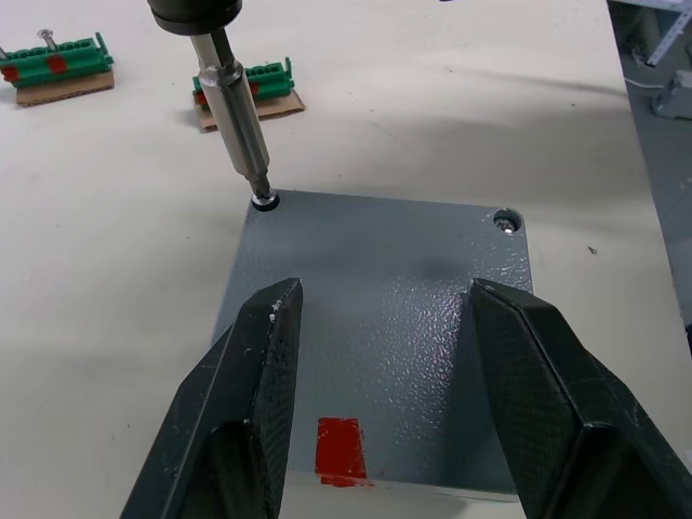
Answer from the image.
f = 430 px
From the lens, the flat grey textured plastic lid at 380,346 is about 9cm away.
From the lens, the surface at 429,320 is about 10cm away.
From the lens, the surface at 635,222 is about 19cm away.
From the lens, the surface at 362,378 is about 9cm away.
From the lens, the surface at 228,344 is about 7cm away.
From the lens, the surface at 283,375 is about 8cm away.
